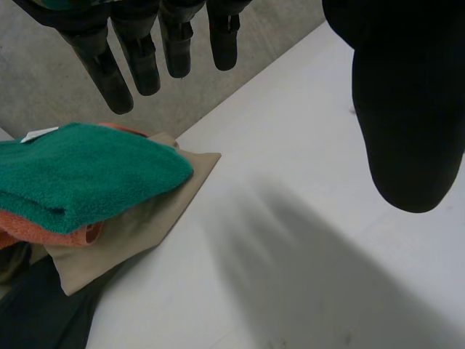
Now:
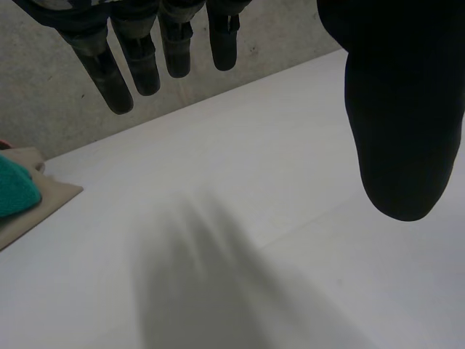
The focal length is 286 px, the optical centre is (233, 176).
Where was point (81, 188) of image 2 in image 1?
[219, 154]
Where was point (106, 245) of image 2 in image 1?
[278, 189]
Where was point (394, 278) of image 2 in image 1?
out of view
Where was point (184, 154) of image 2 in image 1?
[307, 97]
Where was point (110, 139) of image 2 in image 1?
[215, 112]
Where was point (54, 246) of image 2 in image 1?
[226, 202]
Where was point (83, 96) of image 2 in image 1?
[182, 78]
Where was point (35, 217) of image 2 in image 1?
[195, 185]
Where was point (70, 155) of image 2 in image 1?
[186, 136]
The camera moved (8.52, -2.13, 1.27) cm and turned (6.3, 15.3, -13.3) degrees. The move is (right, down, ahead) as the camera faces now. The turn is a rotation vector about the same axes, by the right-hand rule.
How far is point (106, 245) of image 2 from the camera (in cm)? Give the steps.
Same point in image 1: (278, 189)
Lens distortion: small
With the camera's turn undone = (278, 189) rotated by (-6.3, -15.3, 13.3) degrees = (194, 222)
Shift in x = 194 - 106 = 88 px
Pixels from centre = 194 - 233 = -39 px
Depth = (focal length * move right - pixels from centre * move ahead) / shift = (286 * 8.52 - (-39) * 1.27) / 88 = (2436.72 - (-49.53)) / 88 = 2486.25 / 88 = 28.3 cm
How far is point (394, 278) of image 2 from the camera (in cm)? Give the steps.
Same point in image 1: out of view, so can't triangulate
Depth by eye ≈ 17.5 cm
